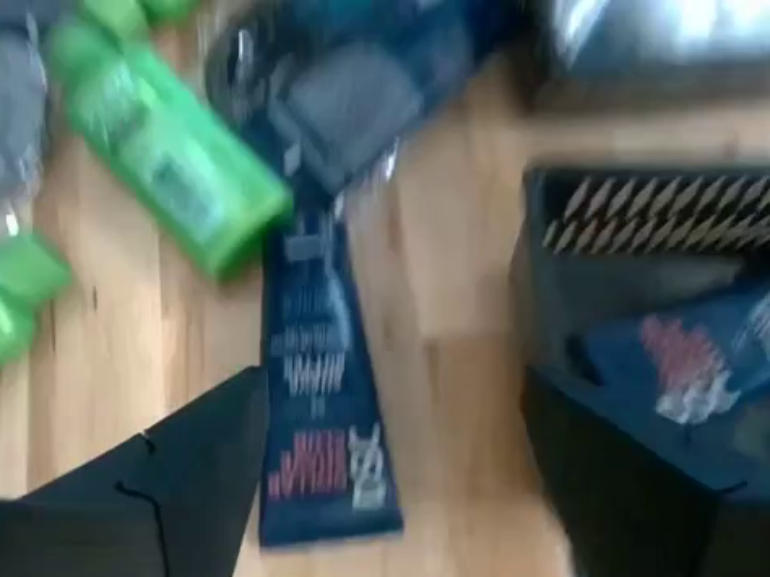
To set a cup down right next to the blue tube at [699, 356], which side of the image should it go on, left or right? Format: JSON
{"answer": "right"}
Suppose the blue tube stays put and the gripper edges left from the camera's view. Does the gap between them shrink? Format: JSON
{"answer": "no"}
